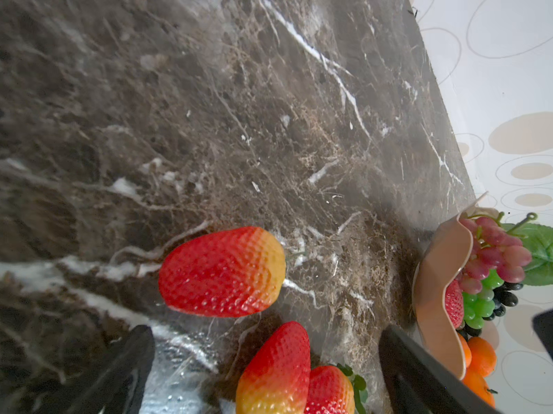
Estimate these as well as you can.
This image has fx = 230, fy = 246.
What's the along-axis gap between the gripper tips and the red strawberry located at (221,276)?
Looks like 16 millimeters.

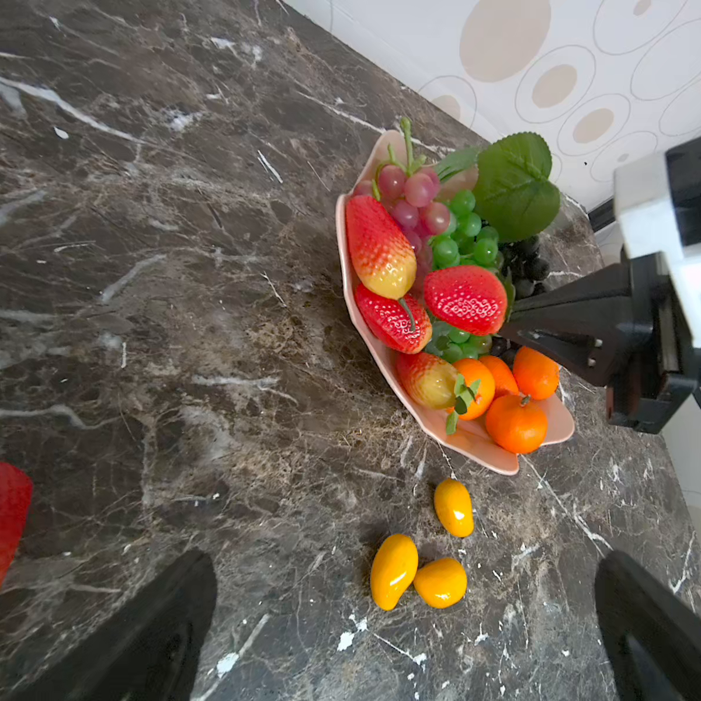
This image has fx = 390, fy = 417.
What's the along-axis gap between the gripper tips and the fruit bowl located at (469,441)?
Looks like 145 millimeters.

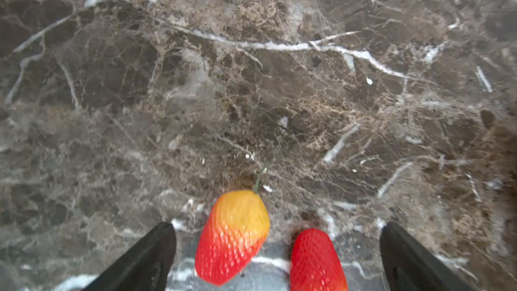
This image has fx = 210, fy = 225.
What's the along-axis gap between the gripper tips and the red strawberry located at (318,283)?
Looks like 17 millimeters.

